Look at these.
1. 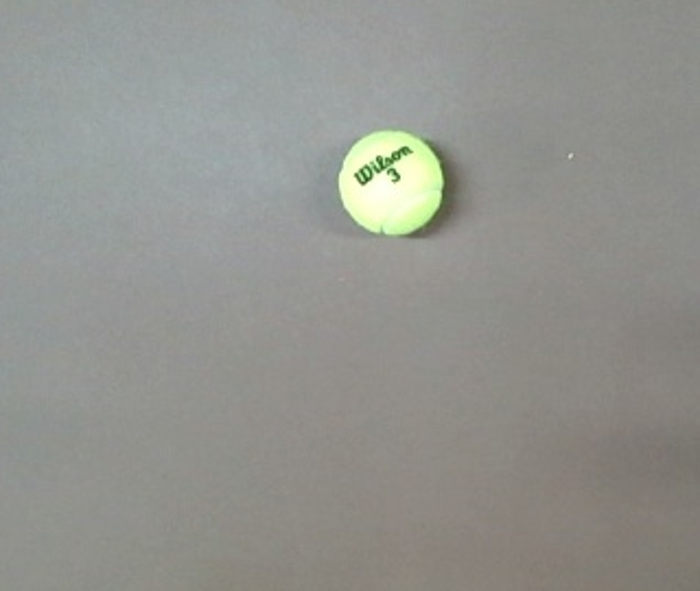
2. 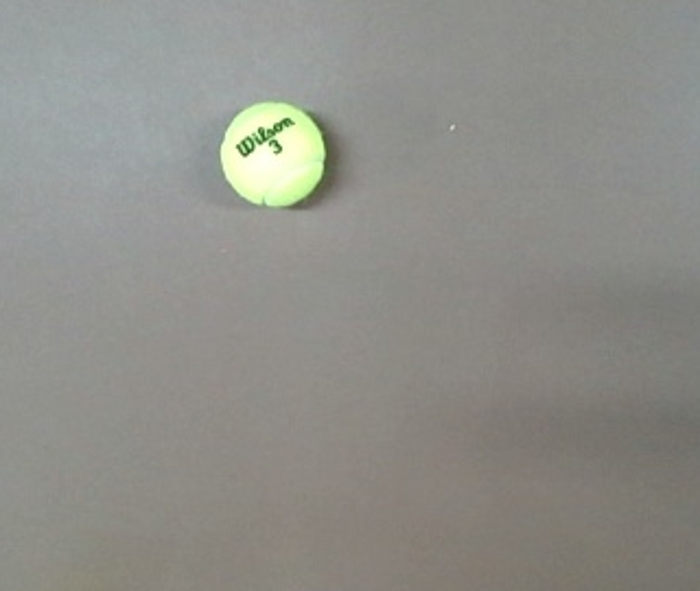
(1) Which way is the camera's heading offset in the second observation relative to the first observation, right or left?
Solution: right
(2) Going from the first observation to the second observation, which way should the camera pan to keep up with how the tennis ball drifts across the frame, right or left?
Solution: left
